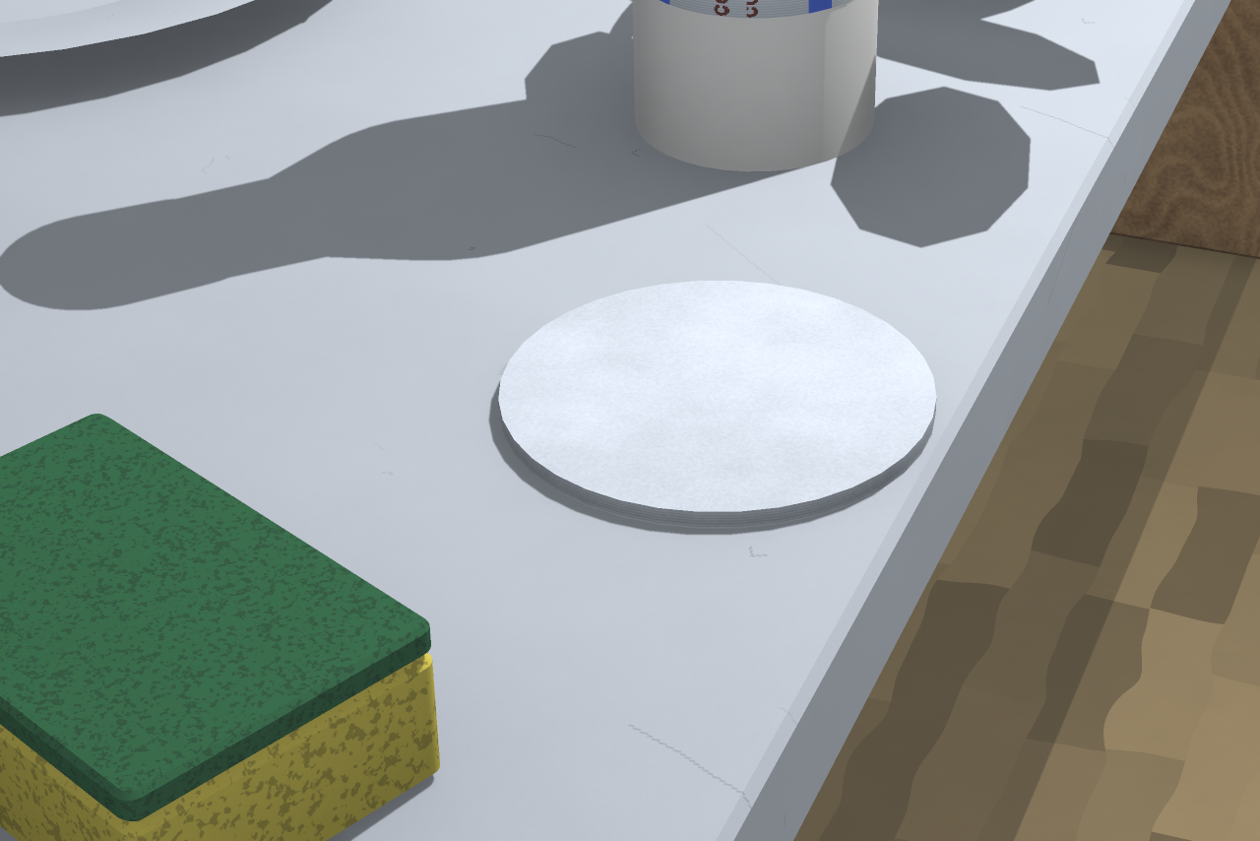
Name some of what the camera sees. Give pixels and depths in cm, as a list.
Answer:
- coaster [717, 404]: 53.8 cm

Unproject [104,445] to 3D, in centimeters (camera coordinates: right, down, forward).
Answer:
(-9.5, 0.5, 47.7)

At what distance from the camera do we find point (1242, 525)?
172.1 cm

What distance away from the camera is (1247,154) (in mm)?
1976

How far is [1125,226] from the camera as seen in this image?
204.6cm

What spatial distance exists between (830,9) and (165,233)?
164 millimetres

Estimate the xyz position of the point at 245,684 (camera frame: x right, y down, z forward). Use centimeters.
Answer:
(-6.1, 4.2, 41.7)

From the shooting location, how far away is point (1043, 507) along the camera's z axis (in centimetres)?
174.3

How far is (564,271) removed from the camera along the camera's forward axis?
594mm

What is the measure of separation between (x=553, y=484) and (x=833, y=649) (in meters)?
0.07

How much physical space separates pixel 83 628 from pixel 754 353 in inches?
6.96

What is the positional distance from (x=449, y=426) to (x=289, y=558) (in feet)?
0.33

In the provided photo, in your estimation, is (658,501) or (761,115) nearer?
(658,501)

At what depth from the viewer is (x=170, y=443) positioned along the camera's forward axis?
537mm

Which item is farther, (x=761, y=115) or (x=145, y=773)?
(x=761, y=115)

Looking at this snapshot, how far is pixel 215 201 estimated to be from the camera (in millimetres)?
626

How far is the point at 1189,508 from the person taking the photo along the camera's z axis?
1.74m

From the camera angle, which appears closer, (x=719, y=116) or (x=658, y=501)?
(x=658, y=501)
